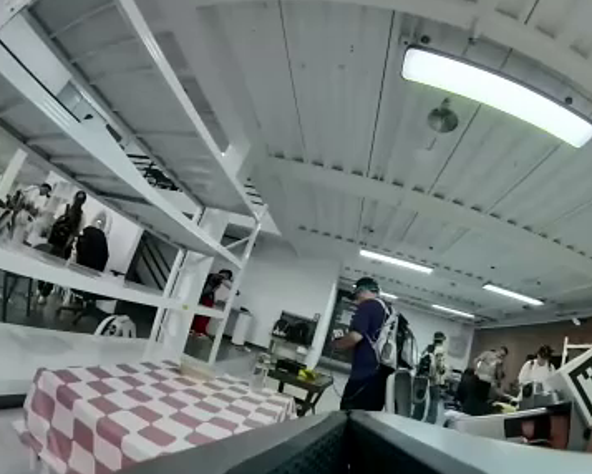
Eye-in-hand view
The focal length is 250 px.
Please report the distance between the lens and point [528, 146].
1.55 m
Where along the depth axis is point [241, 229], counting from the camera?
5.71 m
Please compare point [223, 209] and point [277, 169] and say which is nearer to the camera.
Point [223, 209]
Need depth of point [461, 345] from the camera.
4.10 m
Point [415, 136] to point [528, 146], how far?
0.97 m
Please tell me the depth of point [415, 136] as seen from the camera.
2.09 m
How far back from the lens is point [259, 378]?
1.04 m
